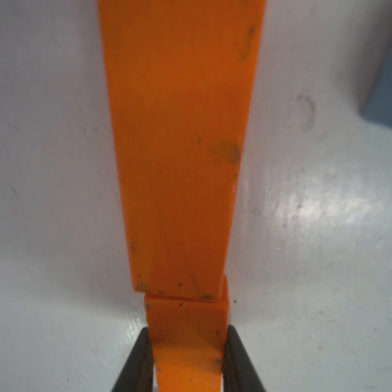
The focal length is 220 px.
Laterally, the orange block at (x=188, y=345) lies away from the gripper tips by 4 mm to the right.
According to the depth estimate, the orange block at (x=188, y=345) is 78 mm from the camera.
